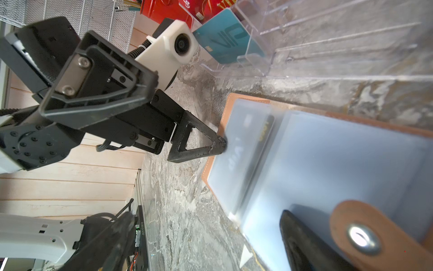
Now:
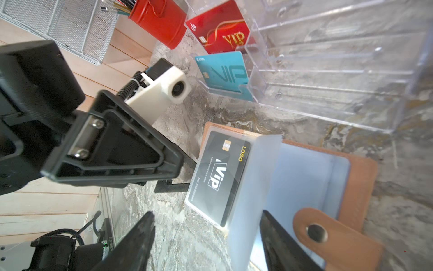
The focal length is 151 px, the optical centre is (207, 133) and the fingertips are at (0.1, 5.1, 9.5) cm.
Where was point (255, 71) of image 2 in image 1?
[256, 36]
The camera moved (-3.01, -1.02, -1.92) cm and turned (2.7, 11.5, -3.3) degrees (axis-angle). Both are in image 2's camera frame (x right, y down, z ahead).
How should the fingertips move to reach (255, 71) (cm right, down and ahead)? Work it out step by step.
In image 1: (256, 36)
Lens distortion: small
Without the rotation = (256, 36) rotated by (-2.7, -11.5, 3.3) degrees = (228, 52)
Parallax in x = 228 - 255 = -27 px
Pixels from centre = 228 - 207 = 21 px
Depth = (focal length × move right - pixels from centre × move ahead) / parallax = (151 × (-3.01) - 21 × (-1.92)) / (-27) = (-454.51 - (-40.32)) / (-27) = -414.19 / (-27) = 15.3 cm
Right of the camera ≈ 4.8 cm
Down from the camera ≈ -5.9 cm
From the fingertips = (right, down, depth) - fingertips = (4.8, -5.9, 15.3) - (0.1, 5.1, 9.5) = (4.7, -11.0, 5.8) cm
Is that point where the fingertips would close? no
